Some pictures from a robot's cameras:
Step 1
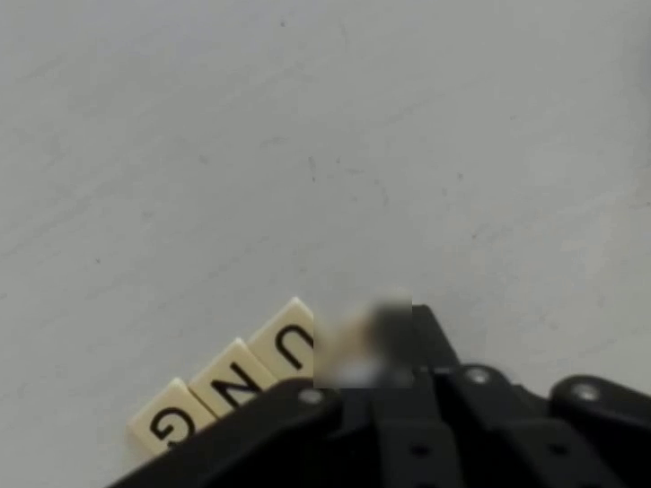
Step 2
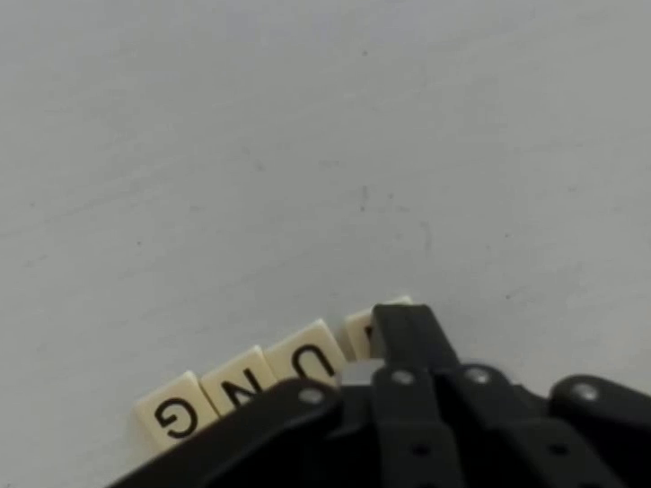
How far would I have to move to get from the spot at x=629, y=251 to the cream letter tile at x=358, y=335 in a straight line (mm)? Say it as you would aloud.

seventy-five millimetres

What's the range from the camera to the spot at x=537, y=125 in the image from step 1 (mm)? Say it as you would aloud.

one hundred seventy-nine millimetres

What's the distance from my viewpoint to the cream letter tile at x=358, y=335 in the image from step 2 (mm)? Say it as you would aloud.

one hundred eighty millimetres

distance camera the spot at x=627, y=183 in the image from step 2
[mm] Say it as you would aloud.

one hundred seventy-eight millimetres

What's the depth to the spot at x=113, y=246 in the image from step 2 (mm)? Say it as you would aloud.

one hundred seventy-six millimetres

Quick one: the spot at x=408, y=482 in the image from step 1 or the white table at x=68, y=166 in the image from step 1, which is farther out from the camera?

the white table at x=68, y=166 in the image from step 1

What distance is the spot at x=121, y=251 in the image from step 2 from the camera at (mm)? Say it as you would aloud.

one hundred seventy-six millimetres

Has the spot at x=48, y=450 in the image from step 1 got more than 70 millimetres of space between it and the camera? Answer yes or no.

yes

